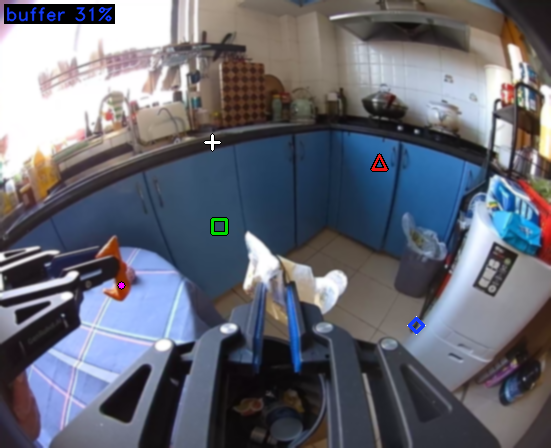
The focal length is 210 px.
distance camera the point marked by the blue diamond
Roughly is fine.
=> 75 centimetres.
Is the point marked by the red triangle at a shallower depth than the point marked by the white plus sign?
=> No.
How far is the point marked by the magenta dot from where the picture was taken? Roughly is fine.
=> 14 centimetres.
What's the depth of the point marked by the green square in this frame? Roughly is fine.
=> 89 centimetres.
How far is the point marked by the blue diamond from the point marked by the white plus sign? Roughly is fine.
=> 118 centimetres.
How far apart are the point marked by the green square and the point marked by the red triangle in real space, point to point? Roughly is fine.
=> 91 centimetres.
